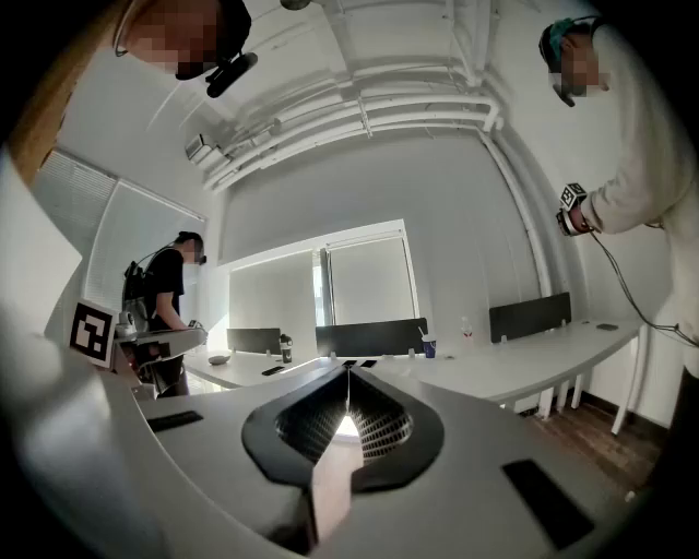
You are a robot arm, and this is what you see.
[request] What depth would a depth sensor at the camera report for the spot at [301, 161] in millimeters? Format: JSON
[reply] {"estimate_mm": 1661}
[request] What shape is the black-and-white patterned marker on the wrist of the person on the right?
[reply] It is shaped like a cube.
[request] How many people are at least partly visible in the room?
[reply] Three people
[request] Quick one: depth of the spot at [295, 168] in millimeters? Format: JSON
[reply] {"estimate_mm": 1662}
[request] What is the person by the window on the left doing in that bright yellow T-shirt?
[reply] The T-shirt is black, not yellow, and the person is standing at a desk with their hands in front of them.
